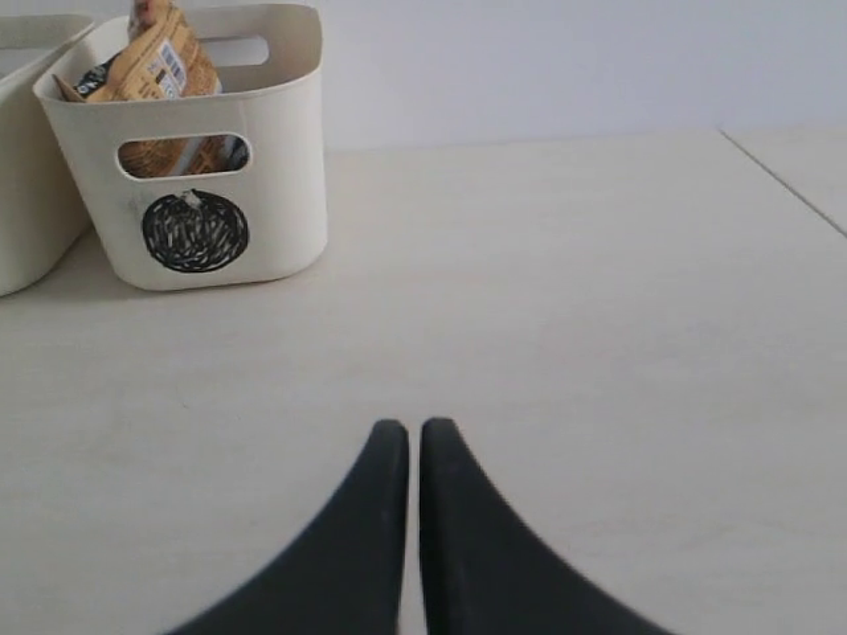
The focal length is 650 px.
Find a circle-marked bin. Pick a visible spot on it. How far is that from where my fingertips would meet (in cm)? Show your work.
Where the fingertips would meet: at (417, 462), depth ~ 12.0 cm
Circle-marked bin: at (252, 224), depth ~ 44.0 cm
Forward = object depth - fingertip depth = 44.0 - 12.0 = 32.0 cm
Right of the fingertips ~ -11.3 cm
Down from the fingertips ~ -7.6 cm
Distance = sqrt(forward**2 + right**2 + down**2) = sqrt(32.0**2 + (-11.3)**2 + (-7.6)**2) = 34.8 cm
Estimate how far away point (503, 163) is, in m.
0.63
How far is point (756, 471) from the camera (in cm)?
32.1
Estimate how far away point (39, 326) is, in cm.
44.2
